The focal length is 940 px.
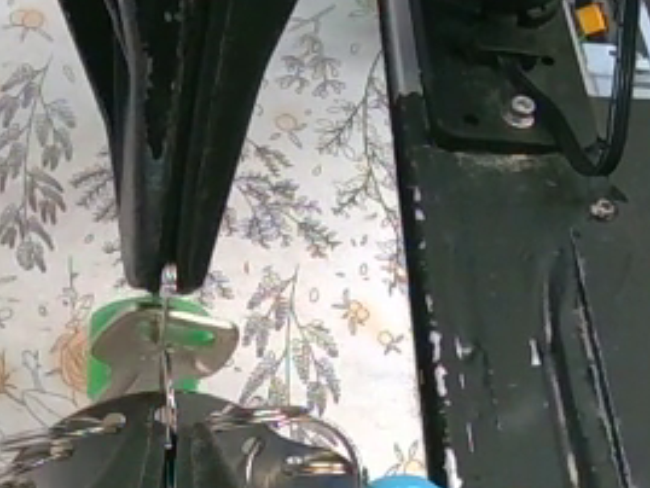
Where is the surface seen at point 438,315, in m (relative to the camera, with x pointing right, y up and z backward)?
(0.041, -0.027, -0.355)

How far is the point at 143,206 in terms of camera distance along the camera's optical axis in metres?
0.140

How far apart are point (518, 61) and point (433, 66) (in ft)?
0.127

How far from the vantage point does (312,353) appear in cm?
33.5

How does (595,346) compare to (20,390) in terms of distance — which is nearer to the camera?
(20,390)

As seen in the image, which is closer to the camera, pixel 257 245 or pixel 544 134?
pixel 257 245

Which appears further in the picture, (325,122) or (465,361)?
(325,122)

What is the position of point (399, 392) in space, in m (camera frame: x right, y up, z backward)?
(0.026, -0.052, -0.332)

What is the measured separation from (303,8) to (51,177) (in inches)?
5.98

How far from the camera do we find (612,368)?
353 millimetres

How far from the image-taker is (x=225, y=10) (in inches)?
4.97

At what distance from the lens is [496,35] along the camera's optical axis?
43.9 centimetres

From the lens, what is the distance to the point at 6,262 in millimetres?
332

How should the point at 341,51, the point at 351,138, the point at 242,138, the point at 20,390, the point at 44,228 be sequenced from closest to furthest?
the point at 242,138
the point at 20,390
the point at 44,228
the point at 351,138
the point at 341,51

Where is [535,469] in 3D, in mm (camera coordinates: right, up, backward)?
(70, -76, -324)

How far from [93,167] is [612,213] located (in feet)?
0.684

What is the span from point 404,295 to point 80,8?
8.65 inches

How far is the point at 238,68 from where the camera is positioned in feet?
0.430

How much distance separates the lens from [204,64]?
0.131m

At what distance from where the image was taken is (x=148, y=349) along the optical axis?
0.158 metres

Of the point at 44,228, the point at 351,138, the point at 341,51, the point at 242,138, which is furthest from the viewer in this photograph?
the point at 341,51

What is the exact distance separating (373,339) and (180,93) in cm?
22.2

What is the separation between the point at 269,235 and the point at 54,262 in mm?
82
